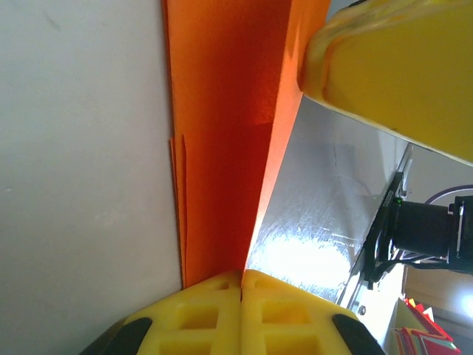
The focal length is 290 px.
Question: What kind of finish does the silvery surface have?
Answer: Shiny and reflective, with a bright glare

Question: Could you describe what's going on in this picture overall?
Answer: A close-up view shows yellow gripper fingers at the bottom edge, next to a folded orange sheet or panel lying between a plain pale surface and a shiny silvery one. A yellow object pokes in at the upper right, and some black equipment with cables is visible at the right side.

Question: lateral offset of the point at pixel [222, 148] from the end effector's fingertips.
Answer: left: 0.6 centimeters

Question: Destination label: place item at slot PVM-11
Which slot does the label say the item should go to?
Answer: PVM-11

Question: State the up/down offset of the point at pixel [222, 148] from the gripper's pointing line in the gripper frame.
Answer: up: 4.5 centimeters

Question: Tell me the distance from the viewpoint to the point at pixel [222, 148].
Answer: around 7.8 centimeters

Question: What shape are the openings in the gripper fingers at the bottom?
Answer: They are roughly rectangular, with slightly rounded corners.

